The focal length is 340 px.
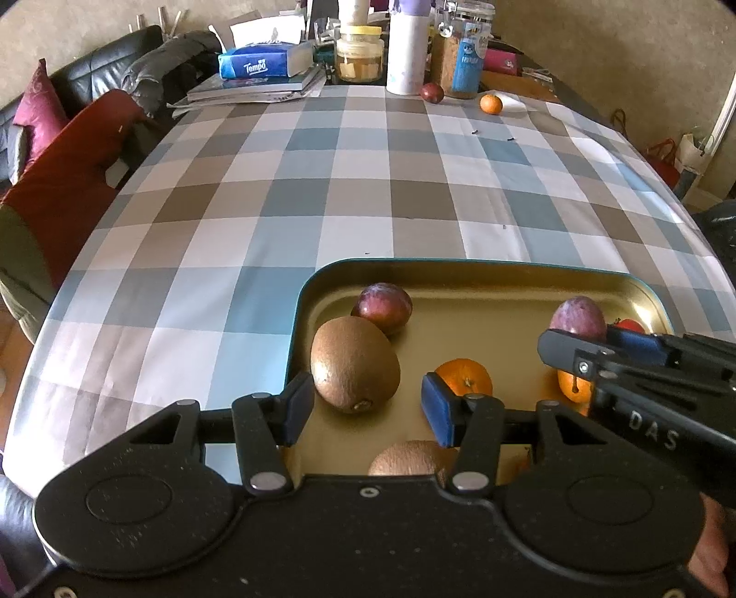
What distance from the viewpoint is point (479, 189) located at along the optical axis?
0.36m

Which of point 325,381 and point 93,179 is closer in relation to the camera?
point 325,381

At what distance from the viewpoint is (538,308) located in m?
0.26

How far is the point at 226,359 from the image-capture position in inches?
9.04

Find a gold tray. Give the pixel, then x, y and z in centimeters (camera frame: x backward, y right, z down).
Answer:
[483, 285], at (-26.2, 8.9, -1.1)

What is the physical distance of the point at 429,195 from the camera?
1.136ft

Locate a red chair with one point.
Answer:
[60,184]

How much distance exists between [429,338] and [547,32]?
1851mm

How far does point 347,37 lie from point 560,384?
63.0cm

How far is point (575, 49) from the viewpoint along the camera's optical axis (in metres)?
1.19

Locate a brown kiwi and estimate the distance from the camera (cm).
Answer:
(354,364), 18.5 cm

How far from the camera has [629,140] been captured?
5.030 ft

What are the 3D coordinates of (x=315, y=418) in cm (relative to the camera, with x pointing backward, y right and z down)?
(-20.5, -3.5, 7.4)

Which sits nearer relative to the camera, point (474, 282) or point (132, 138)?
point (474, 282)

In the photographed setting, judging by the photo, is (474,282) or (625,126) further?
(625,126)

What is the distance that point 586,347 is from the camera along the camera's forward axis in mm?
142

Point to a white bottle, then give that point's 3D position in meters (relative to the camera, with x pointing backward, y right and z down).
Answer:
[407,51], at (-0.456, 0.061, -0.410)

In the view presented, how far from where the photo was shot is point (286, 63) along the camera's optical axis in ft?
1.64

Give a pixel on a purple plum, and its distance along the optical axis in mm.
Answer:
(382, 306), 223 mm

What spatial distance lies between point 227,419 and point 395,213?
271 mm

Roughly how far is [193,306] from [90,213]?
12.34 inches

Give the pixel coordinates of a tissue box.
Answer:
(265, 62)

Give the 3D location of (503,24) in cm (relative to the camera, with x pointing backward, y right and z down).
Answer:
(-116.7, 64.2, -133.7)
